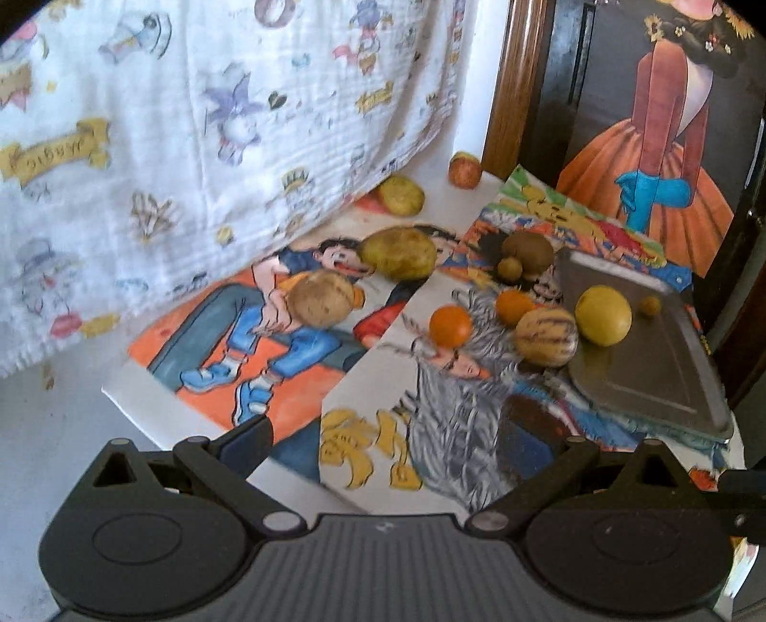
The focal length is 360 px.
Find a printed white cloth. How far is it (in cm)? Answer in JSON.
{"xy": [174, 139], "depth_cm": 16.4}
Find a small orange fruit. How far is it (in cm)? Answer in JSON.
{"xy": [450, 327], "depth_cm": 26.6}
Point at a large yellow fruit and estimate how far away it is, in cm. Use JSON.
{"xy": [602, 312], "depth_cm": 28.1}
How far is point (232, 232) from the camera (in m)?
0.241
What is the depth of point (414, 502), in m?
0.164
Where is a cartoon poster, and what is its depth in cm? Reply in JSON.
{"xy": [645, 130], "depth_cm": 63.8}
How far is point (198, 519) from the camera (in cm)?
5.4
